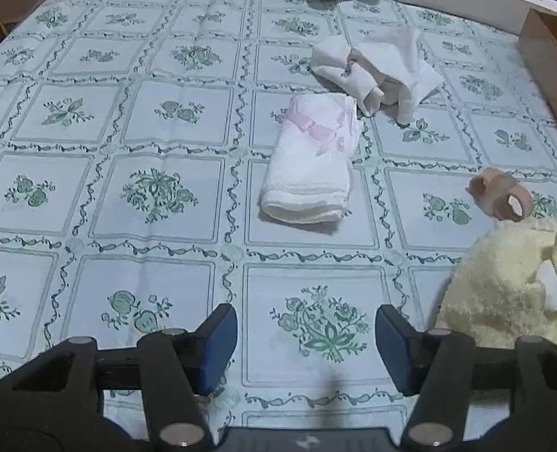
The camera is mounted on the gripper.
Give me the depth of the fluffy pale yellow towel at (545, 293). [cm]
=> 17
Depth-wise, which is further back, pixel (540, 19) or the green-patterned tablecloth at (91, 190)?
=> pixel (540, 19)
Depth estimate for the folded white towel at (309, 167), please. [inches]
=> 11
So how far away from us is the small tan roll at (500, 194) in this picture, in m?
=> 0.28
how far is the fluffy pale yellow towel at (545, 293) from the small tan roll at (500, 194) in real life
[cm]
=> 13
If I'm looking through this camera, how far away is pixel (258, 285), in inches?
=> 9
